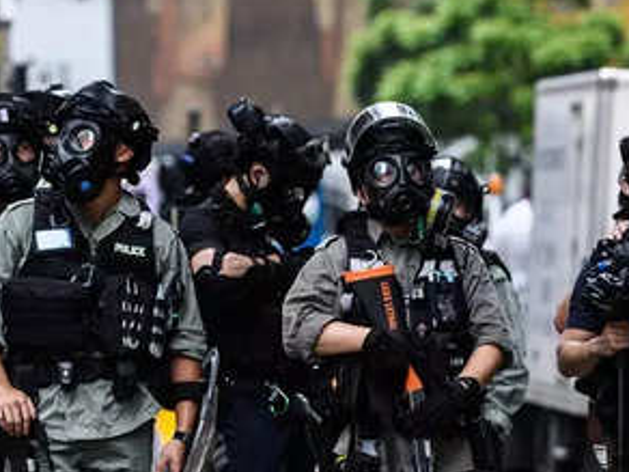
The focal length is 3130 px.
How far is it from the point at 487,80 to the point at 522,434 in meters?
51.4

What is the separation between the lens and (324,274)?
31.7ft

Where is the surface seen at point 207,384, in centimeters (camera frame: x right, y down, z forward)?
(-38, 53, 1121)

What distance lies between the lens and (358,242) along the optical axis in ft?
31.8

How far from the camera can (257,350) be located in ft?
35.1

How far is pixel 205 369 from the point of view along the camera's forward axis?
447 inches

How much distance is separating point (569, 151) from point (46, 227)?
10983 mm

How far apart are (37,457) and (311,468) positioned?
1.39 meters

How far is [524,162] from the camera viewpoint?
228 feet

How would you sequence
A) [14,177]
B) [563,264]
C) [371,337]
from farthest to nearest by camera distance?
[563,264] > [14,177] > [371,337]

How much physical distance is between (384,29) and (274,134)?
2722 inches

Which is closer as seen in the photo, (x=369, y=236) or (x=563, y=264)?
(x=369, y=236)

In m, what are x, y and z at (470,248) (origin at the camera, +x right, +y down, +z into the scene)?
(0.49, 0.04, 9.91)

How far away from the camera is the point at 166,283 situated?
9948 mm

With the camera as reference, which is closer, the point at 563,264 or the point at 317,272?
the point at 317,272

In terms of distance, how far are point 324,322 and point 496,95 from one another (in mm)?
64704

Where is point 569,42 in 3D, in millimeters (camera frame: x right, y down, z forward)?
(5992, -4550, 73533)

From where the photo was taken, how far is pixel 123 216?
9939 millimetres

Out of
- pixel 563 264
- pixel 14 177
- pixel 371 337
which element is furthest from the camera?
pixel 563 264

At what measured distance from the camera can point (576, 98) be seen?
20.4m

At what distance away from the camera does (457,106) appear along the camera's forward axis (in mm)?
74014

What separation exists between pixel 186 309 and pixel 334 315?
0.61 m

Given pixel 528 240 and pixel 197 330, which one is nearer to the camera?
pixel 197 330
